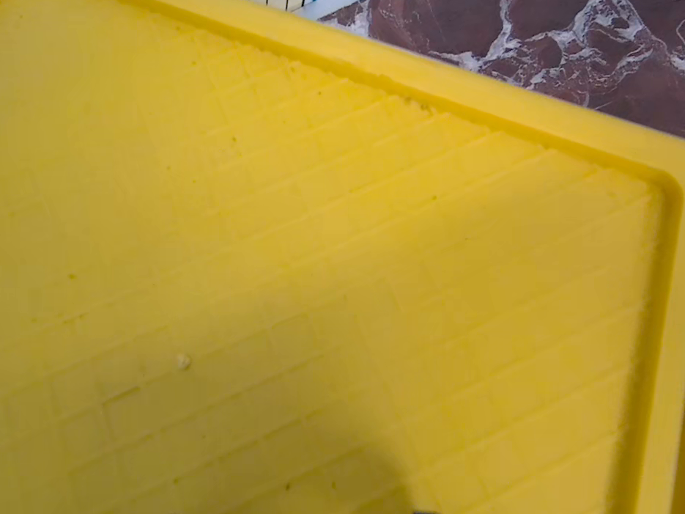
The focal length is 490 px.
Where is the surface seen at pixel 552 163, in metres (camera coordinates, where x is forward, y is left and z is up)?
(0.127, -0.051, 0.022)

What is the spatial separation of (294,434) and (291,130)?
7.0cm

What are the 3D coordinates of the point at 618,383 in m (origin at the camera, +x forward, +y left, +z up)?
(0.110, -0.058, -0.025)

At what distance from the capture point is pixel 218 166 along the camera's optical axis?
0.12 metres

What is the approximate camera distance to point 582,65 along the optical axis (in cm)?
42.1

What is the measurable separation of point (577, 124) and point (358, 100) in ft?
0.18

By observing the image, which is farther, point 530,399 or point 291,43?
point 291,43

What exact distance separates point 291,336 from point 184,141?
0.181ft

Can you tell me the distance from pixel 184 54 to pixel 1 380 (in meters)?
0.09

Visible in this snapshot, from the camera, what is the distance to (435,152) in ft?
0.41

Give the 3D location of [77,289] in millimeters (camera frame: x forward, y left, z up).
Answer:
(112, 63, -7)

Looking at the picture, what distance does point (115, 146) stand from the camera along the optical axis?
12.3 cm

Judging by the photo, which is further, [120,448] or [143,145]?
[143,145]

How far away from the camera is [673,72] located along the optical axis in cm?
42.4

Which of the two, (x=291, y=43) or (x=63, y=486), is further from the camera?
(x=291, y=43)

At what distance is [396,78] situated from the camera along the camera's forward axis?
128mm

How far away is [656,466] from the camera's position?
10.3 cm

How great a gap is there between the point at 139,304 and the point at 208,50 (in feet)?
0.22

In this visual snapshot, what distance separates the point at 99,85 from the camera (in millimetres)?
128

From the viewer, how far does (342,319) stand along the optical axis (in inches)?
4.42
